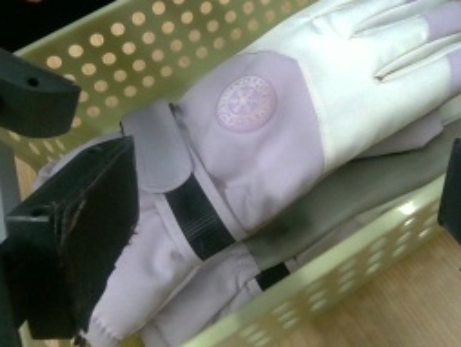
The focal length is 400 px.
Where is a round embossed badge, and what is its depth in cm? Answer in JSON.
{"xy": [245, 106], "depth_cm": 18.6}
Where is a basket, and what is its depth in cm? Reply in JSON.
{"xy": [142, 48], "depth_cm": 27.0}
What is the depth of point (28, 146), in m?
0.219
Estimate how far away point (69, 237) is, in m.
0.065
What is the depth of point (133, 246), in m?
0.162
